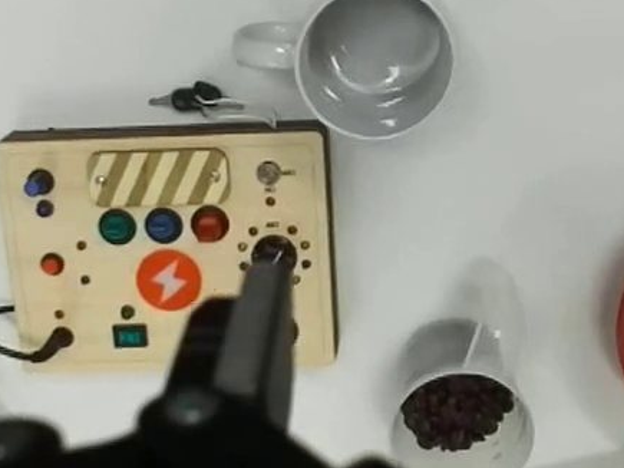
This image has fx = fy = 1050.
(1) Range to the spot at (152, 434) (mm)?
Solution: 116 mm
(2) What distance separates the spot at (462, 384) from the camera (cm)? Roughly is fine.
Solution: 64 cm
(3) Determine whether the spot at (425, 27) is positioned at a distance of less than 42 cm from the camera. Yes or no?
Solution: no
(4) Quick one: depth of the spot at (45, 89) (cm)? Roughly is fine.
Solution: 65 cm
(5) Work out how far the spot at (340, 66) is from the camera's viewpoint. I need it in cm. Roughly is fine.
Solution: 62 cm
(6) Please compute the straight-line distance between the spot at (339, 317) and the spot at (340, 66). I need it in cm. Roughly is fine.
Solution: 16 cm
